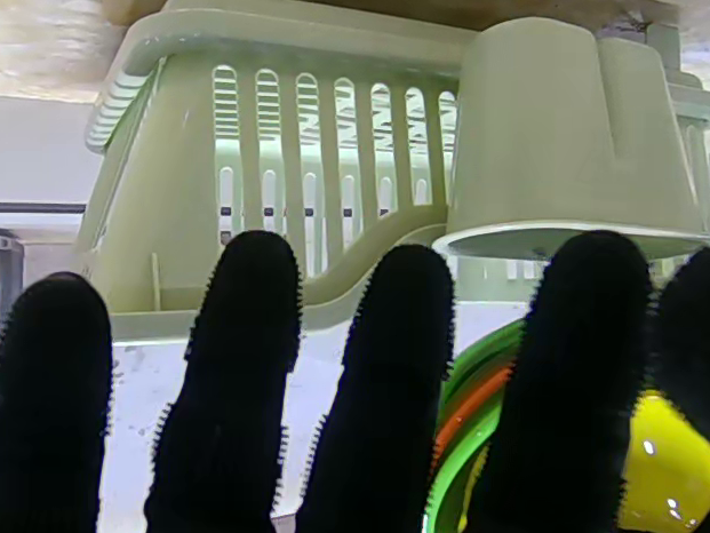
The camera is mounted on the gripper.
I need to know which is nearer the camera, the spot at (278, 154) or the spot at (4, 159). Reply in plain English.
The spot at (278, 154), it seems.
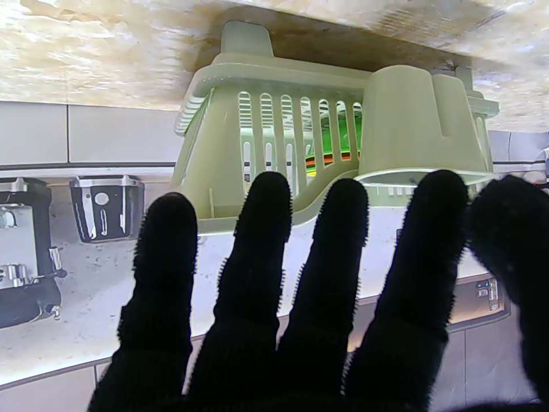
I need to know which is nearer the camera, the spot at (125, 61) or the spot at (98, 141). Reply in plain English.
The spot at (125, 61), it seems.
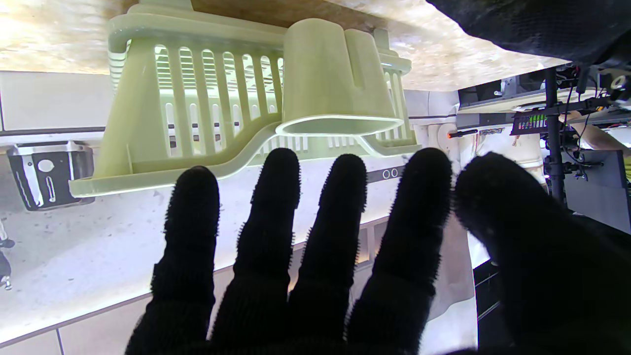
I need to know which is nearer the camera, the spot at (326, 121) or the spot at (65, 301). Reply in plain English.
The spot at (326, 121), it seems.
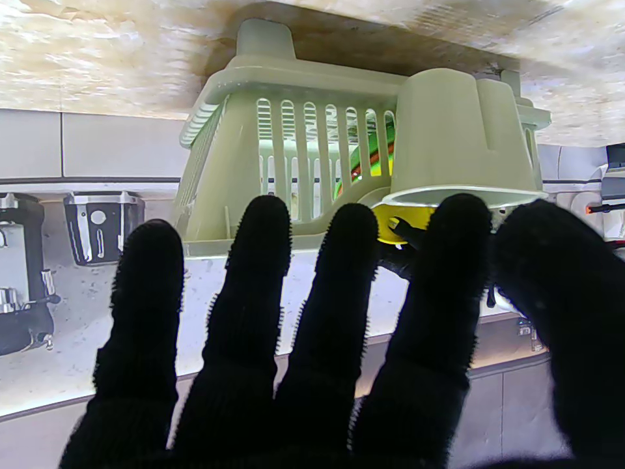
I need to know which is nearer the camera, the spot at (517, 427) or the spot at (378, 114). Reply in plain English.
The spot at (378, 114), it seems.
